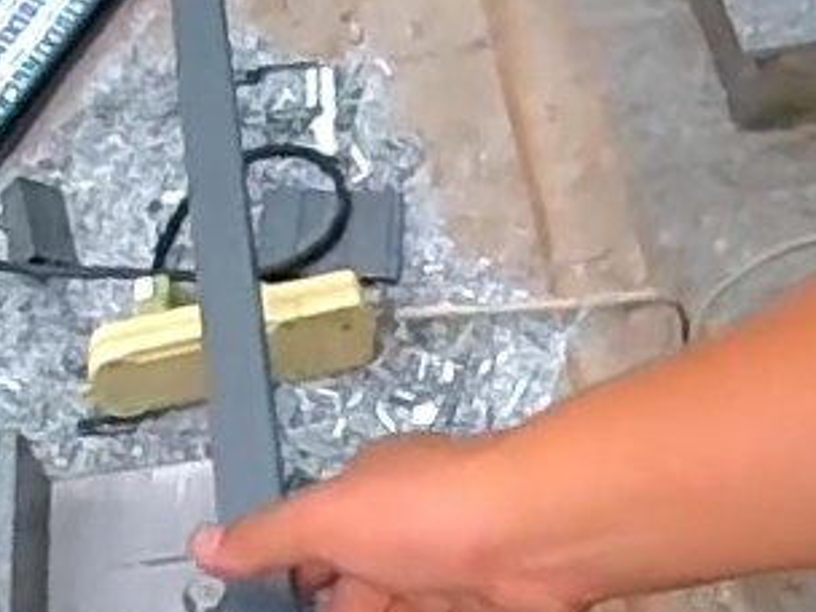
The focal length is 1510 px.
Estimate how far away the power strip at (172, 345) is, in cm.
88.1
